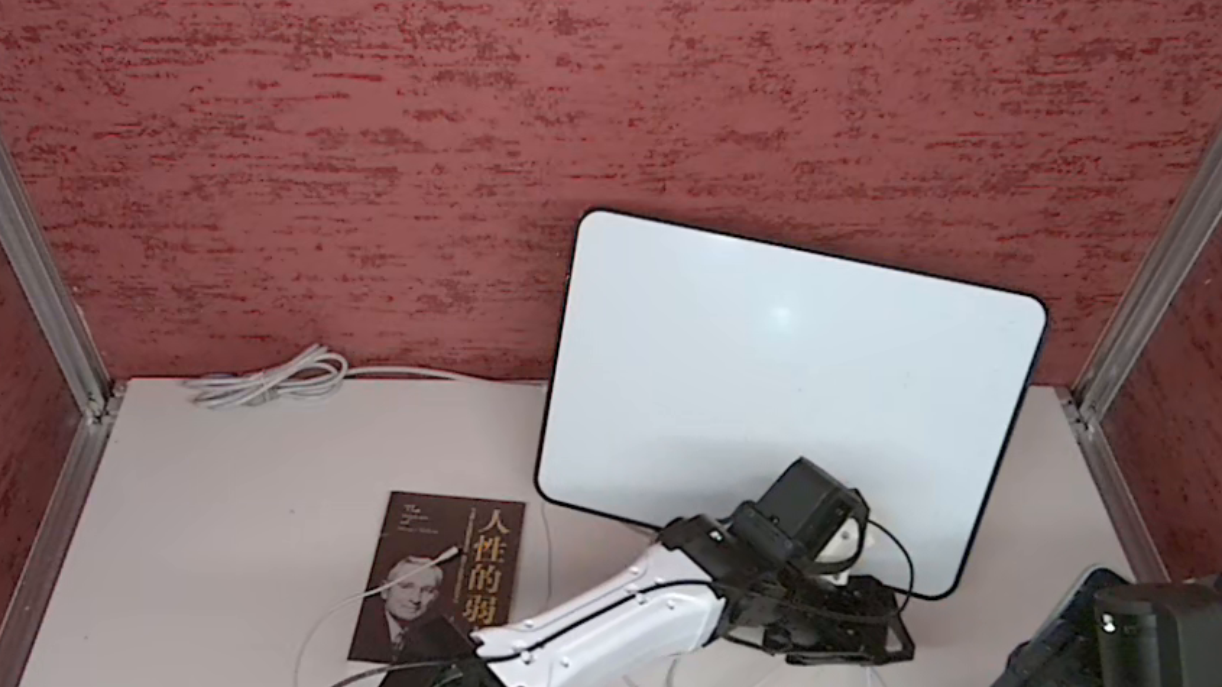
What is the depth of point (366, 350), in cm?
123.6
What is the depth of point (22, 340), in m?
1.126
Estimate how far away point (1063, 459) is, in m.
1.195
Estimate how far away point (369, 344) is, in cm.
122.6
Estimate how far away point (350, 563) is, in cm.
106.6
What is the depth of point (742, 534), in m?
0.771
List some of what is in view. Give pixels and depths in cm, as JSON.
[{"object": "bundled white cable", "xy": [308, 372], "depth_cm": 122.4}]
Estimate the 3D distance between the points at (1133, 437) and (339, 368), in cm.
92.4
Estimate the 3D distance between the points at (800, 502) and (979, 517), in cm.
29.0
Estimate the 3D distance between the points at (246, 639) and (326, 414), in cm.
31.8
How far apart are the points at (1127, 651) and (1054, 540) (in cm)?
60.4
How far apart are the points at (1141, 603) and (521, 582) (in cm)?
61.6
